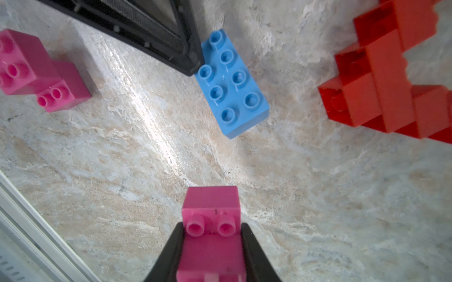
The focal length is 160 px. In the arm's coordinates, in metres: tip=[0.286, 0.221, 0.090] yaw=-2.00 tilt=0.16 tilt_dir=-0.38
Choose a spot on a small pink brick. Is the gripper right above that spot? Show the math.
Small pink brick: pixel (211, 212)
Where the gripper would land: (217, 231)
Offset right in the picture: about -0.003 m
Offset up in the picture: about 0.018 m
Picture right, in the arm's axes = (cos(yaw), sin(yaw)) = (cos(-2.00), sin(-2.00)) = (-0.416, -0.909)
Picture up, in the arm's axes = (-sin(yaw), cos(yaw)) = (0.909, -0.416)
Move = offset right * picture right + offset up * picture up = -0.003 * (-0.416, -0.909) + 0.018 * (0.909, -0.416) = (0.018, -0.005) m
Goal = tip + move = (0.286, 0.221) + (0.018, -0.005) = (0.304, 0.216) m
Distance to move = sqrt(0.018^2 + (-0.005)^2) = 0.019 m
Lined up (within 0.02 m)? 0.019 < 0.02, so yes
